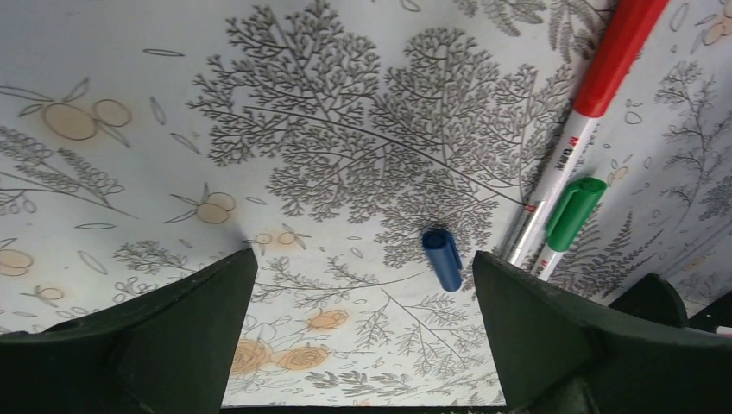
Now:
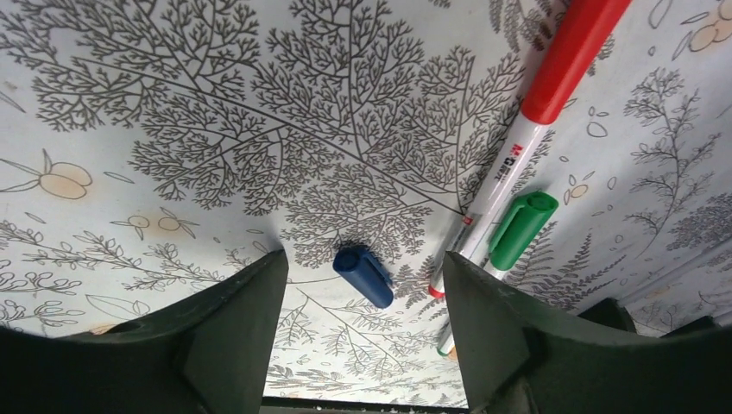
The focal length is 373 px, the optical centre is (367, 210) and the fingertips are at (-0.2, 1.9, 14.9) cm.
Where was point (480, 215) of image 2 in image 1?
[542, 201]
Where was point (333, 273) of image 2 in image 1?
[414, 270]
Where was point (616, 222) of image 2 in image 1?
[653, 198]
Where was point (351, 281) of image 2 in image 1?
[437, 263]
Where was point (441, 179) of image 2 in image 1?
[507, 175]
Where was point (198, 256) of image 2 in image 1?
[305, 266]
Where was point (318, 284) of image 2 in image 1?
[399, 283]
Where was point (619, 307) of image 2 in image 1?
[662, 281]
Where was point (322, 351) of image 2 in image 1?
[395, 352]
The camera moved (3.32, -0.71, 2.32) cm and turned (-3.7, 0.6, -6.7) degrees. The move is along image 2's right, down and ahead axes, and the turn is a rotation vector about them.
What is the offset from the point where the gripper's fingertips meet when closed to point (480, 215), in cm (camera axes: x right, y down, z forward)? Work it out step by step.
Same point in image 1: (542, 201)
Lens distortion: small
Corrected for the turn = (542, 201) rotated by (3.7, -0.6, 6.7) degrees = (539, 197)
Parallax in x = 539 − 480 = 59 px
Pixels from centre = 539 − 367 = 172 px
Depth = (focal length × move right − pixels from centre × move ahead) / parallax = (373 × 3.32 − 172 × 2.32) / 59 = (1238.36 − 399.04) / 59 = 839.32 / 59 = 14.2 cm
Right of the camera = (x − centre x) × depth / focal length = (480 − 367) × 14.2 / 373 = 4.3 cm
Down from the camera = (y − centre y) × depth / focal length = (215 − 210) × 14.2 / 373 = 0.2 cm
From the fingertips = (right, down, depth) − fingertips = (4.3, 0.2, 14.2) − (-0.2, 1.9, 14.9) = (4.5, -1.7, -0.7) cm
Between the fingers? maybe
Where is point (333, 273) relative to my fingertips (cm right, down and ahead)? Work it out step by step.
Same point in image 1: (414, 270)
Lens distortion: small
Corrected for the turn = (414, 270) rotated by (3.7, -0.6, 6.7) degrees = (404, 250)
Parallax in x = 404 − 333 = 71 px
Pixels from centre = 404 − 367 = 37 px
Depth = (focal length × move right − pixels from centre × move ahead) / parallax = (373 × 3.32 − 37 × 2.32) / 71 = (1238.36 − 85.84) / 71 = 1152.52 / 71 = 16.2 cm
Right of the camera = (x − centre x) × depth / focal length = (333 − 367) × 16.2 / 373 = -1.5 cm
Down from the camera = (y − centre y) × depth / focal length = (273 − 210) × 16.2 / 373 = 2.7 cm
From the fingertips = (right, down, depth) − fingertips = (-1.5, 2.7, 16.2) − (-0.2, 1.9, 14.9) = (-1.3, 0.8, 1.3) cm
Between the fingers? maybe
